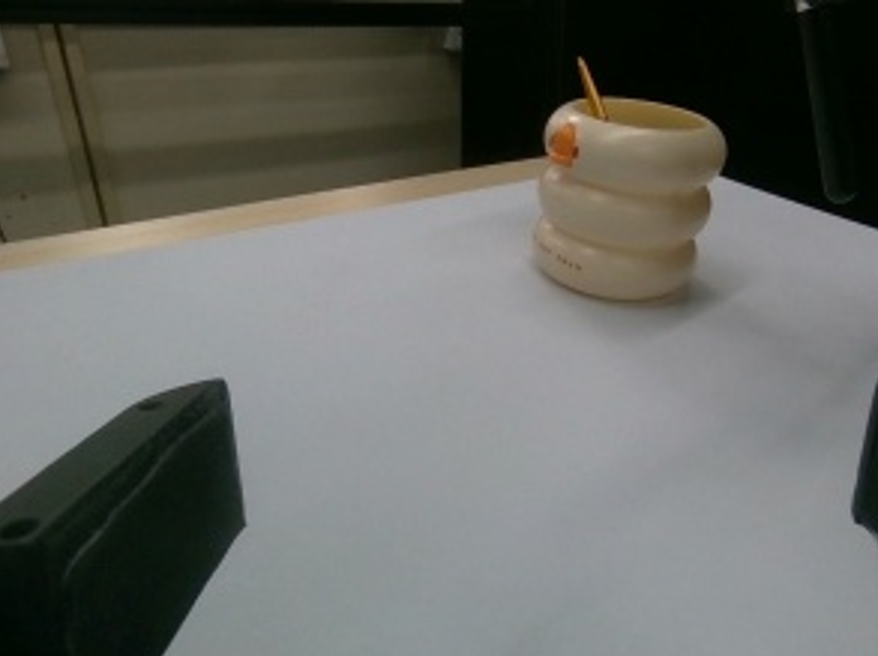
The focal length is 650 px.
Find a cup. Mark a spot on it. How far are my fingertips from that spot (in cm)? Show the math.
Where the fingertips would meet: at (538, 403), depth ≈ 11.4 cm
Cup: at (627, 205), depth ≈ 34.9 cm
Ahead = object depth − fingertip depth = 34.9 − 11.4 = 23.5 cm
Right of the fingertips ≈ 6.8 cm
Down from the fingertips ≈ -9.1 cm
Total distance = √(ahead² + right² + down²) = √(23.5² + 6.8² + (-9.1)²) = 26.1 cm
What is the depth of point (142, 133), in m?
1.374
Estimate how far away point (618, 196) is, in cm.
34.9
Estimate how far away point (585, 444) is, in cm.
27.1
